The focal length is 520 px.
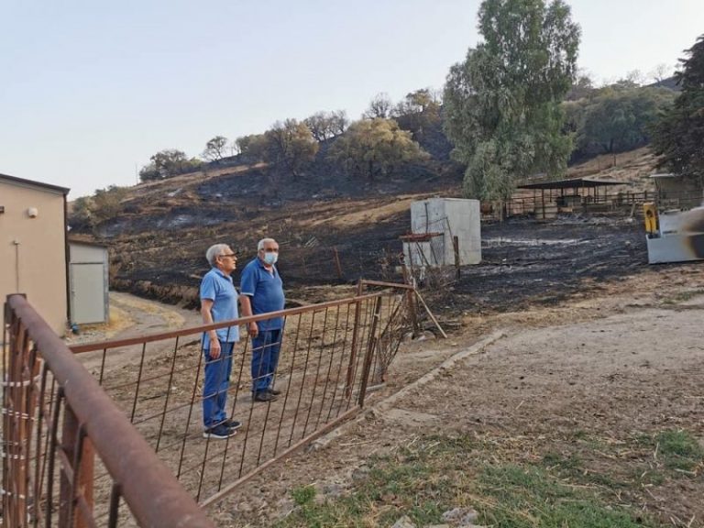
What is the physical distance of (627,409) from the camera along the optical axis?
4023 millimetres

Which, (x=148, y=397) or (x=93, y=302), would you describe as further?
(x=93, y=302)

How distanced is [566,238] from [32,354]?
21.9 metres

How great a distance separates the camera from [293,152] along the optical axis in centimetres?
6262

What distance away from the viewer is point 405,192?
51188mm

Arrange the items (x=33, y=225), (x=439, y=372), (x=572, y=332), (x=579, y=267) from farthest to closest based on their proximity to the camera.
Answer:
(x=579, y=267)
(x=33, y=225)
(x=572, y=332)
(x=439, y=372)

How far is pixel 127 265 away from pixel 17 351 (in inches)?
1224

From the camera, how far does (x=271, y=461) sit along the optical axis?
10.9 feet

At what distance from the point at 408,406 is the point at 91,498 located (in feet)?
11.5

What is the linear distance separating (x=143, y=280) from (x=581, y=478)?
23.4 metres

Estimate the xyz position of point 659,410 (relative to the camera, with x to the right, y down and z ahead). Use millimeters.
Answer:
(2331, 1108, 3945)

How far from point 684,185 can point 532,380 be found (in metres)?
32.3

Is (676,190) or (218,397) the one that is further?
(676,190)

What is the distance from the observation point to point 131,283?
78.1 feet

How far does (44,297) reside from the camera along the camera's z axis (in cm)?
1260

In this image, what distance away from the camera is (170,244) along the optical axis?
1551 inches

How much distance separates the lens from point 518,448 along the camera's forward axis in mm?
3346

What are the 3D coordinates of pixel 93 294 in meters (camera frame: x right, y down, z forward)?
(-6.86, 0.81, 13.80)

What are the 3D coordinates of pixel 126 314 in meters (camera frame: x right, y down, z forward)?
(-6.97, 1.58, 16.12)

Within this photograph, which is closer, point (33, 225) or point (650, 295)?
point (650, 295)

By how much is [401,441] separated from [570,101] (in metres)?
65.4

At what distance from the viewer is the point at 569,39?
30.6 metres

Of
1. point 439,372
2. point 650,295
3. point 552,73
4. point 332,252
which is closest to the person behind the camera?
point 439,372
